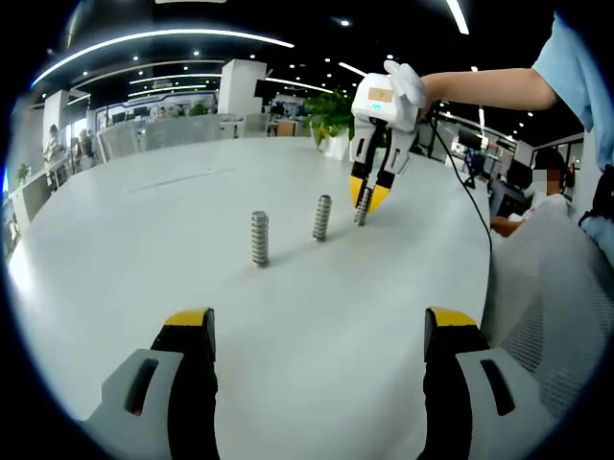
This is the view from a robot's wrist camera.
Looking at this photo, what's the depth of pixel (354, 327)? Reply in plain English.
Pixel (354, 327) lies at roughly 15.0 centimeters from the camera.
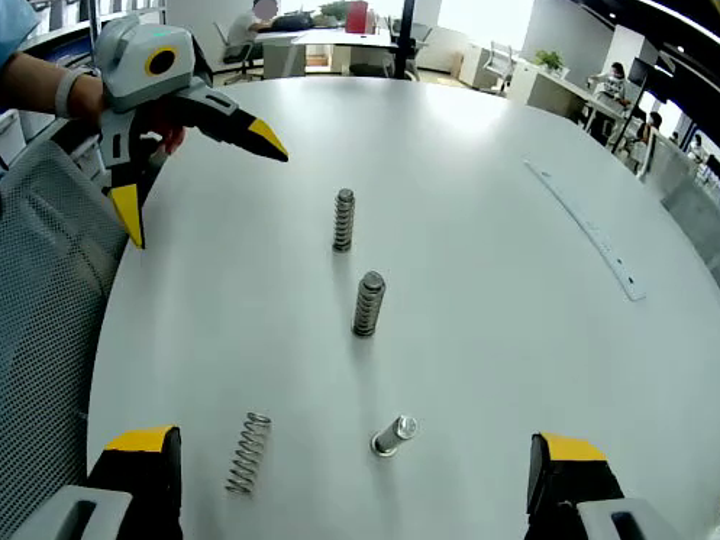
Looking at this photo, what's the depth of pixel (342, 298)? Reply in plain English.
Pixel (342, 298) lies at roughly 23.8 centimeters from the camera.
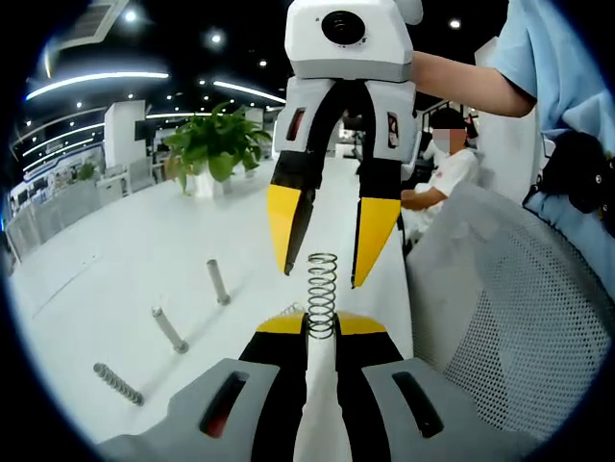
Looking at this photo, what's the depth of pixel (343, 215)? Reply in plain English.
Pixel (343, 215) lies at roughly 48.1 centimeters from the camera.
